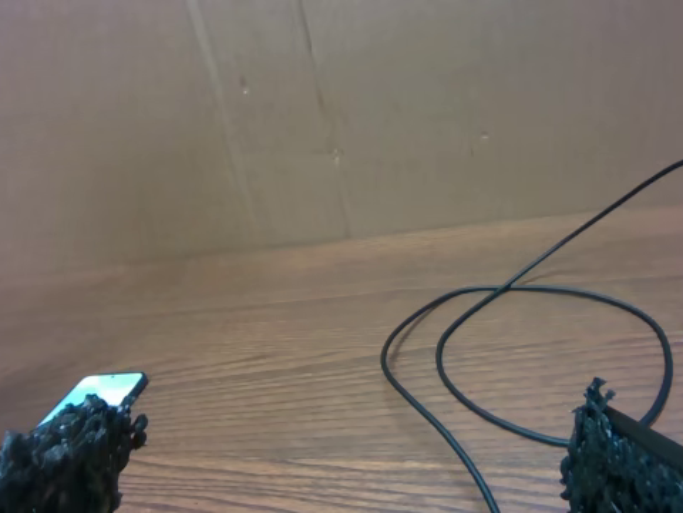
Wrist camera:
[INFO] the phone seen at [115, 386] L/R: Left.
